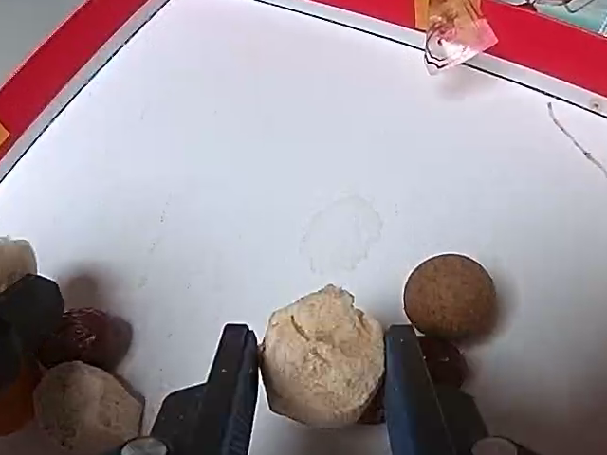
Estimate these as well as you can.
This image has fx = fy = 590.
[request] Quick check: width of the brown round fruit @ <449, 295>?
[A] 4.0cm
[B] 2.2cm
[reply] B
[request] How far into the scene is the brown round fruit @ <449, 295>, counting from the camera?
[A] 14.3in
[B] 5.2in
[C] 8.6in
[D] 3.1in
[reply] B
